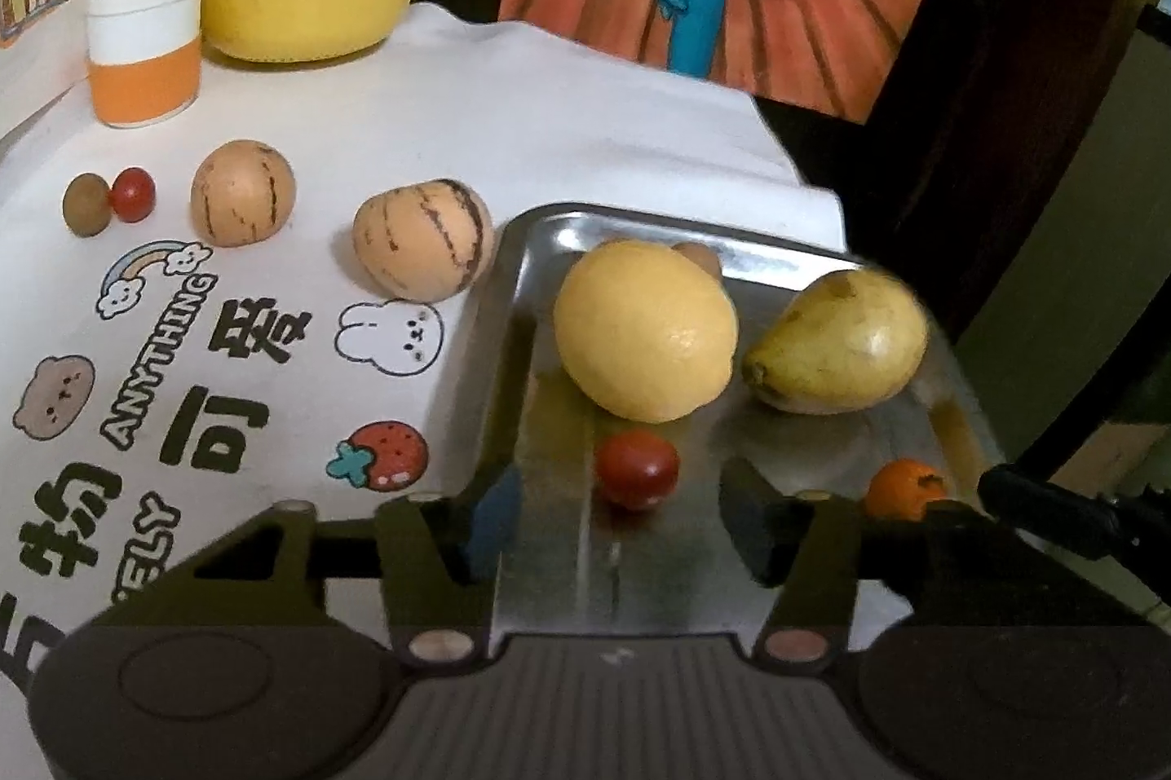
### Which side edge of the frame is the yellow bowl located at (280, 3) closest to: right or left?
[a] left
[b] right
a

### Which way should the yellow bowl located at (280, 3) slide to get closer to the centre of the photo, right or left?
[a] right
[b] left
a

